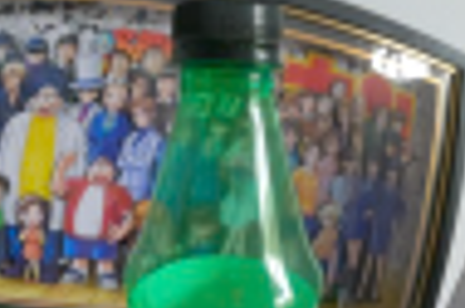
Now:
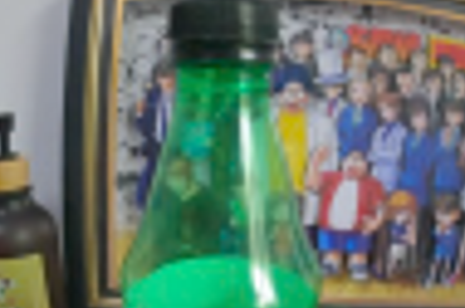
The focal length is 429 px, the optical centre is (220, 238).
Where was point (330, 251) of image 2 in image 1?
[76, 258]
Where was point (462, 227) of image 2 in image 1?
hidden
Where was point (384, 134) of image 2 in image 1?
[135, 140]
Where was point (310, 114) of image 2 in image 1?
[61, 119]
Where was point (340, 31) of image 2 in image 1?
[107, 35]
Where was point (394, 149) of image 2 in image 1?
[144, 155]
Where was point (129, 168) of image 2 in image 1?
out of view
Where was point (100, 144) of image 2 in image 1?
out of view
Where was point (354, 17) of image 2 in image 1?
[126, 20]
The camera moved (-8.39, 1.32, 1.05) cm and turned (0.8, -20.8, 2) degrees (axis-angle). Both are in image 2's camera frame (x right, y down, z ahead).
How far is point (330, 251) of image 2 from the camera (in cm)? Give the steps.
Match in image 1: (76, 258)
Lens distortion: too large to triangulate
Depth by eye ≈ 36.4 cm
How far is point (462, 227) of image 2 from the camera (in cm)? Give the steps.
Match in image 1: hidden, so can't triangulate
Depth by eye ≈ 34.5 cm
